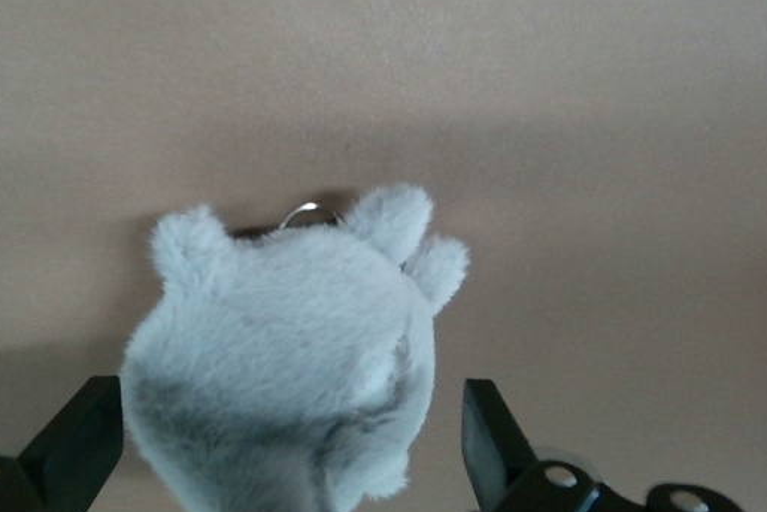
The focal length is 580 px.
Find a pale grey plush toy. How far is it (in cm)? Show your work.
Pixel: (279, 366)
Endpoints: (140, 324), (430, 393)
Apparent size = √((430 - 140)² + (393 - 324)²) = 298 px
Actual size ≈ 8.0 cm
Depth = focal length · actual size / apparent size = 580 · 8.0 / 298 = 15.6 cm
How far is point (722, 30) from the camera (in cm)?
24.0
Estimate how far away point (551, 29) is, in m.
0.216
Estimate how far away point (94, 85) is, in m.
0.174
